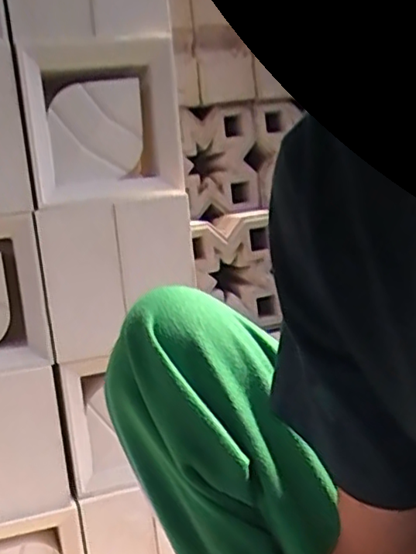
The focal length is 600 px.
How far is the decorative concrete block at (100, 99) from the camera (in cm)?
83.4
